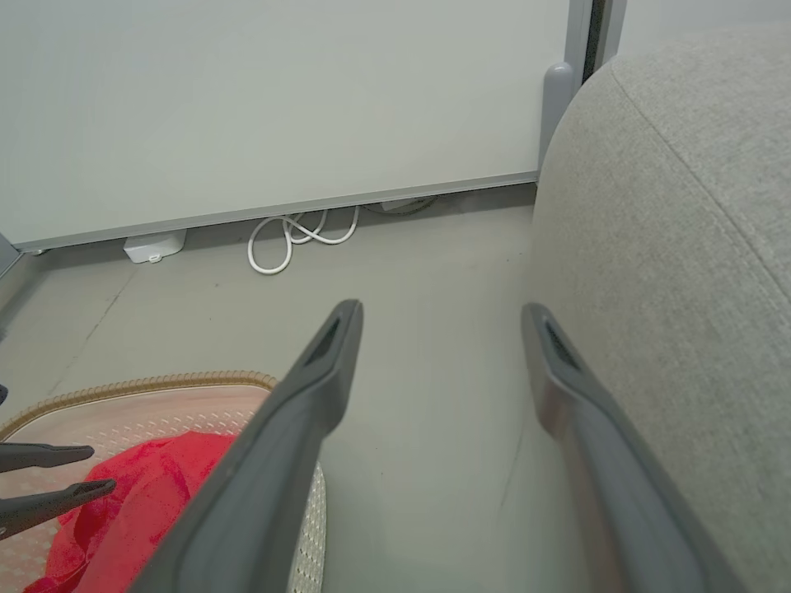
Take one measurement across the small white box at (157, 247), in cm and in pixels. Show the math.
Actual size ≈ 9.9 cm
Opposite edges: (126, 252), (183, 244)
Apparent size = √((183 − 126)² + (252 − 244)²) = 58 px
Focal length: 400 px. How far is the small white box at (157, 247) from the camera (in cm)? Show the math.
Depth = focal length × actual size ÷ apparent size = 400 × 9.9 ÷ 58 = 68.3 cm
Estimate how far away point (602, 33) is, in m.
0.521
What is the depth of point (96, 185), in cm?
61.1
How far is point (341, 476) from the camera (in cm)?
44.2
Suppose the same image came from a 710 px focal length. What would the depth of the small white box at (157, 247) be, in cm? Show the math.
Depth = focal length × actual size ÷ apparent size = 710 × 9.9 ÷ 58 = 121.2 cm
